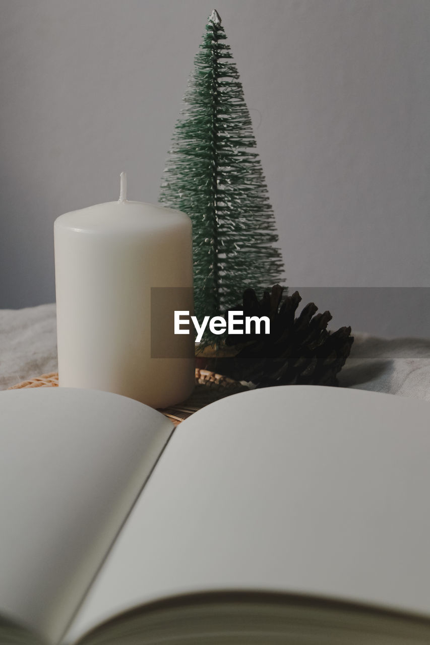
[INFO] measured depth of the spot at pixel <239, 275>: 0.536 meters
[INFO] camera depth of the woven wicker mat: 0.471 meters
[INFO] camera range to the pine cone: 0.503 meters
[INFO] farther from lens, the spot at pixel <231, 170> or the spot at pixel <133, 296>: the spot at pixel <231, 170>
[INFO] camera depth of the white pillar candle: 0.448 meters
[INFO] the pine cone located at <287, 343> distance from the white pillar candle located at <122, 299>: 0.104 meters
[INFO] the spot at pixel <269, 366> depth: 0.501 meters
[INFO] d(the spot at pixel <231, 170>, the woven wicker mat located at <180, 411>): 0.148 meters
